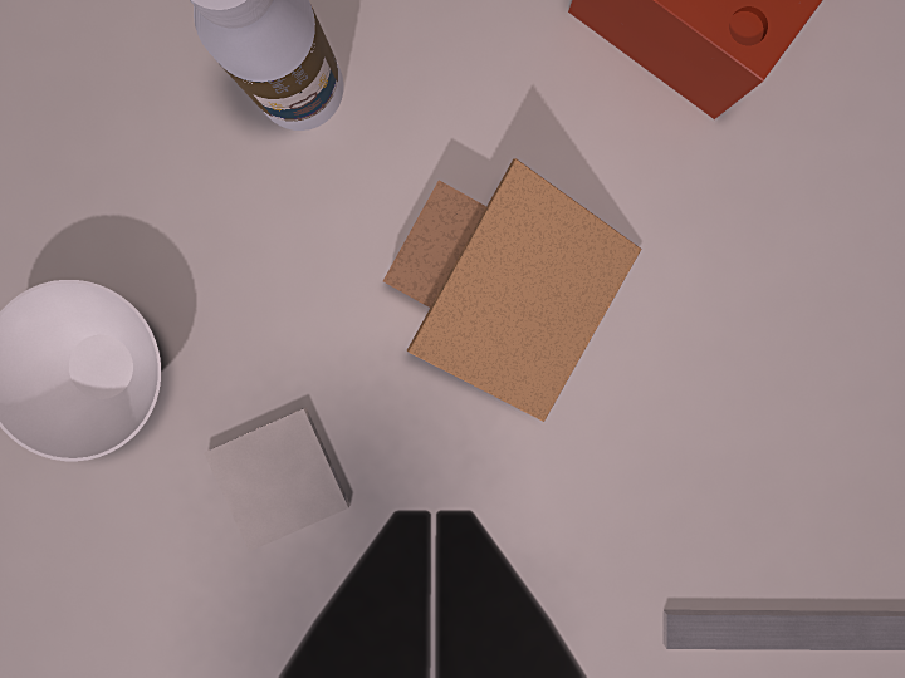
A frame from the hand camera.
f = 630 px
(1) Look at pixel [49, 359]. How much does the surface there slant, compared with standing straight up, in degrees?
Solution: 48°.
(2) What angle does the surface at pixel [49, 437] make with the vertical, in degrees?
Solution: 41°.
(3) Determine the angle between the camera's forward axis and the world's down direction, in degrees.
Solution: 2°.
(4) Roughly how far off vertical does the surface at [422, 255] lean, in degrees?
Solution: 90°.
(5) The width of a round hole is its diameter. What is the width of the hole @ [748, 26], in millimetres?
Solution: 16 mm.
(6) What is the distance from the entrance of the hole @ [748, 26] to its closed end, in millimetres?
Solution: 4 mm.
